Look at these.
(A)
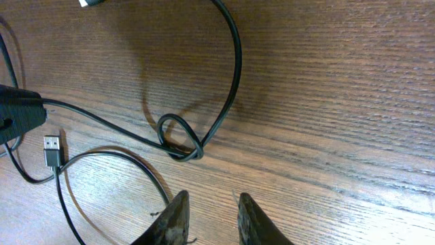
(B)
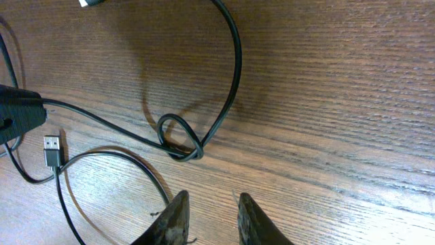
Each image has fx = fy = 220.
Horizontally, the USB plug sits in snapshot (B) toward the left.
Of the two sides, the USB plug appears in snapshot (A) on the left.
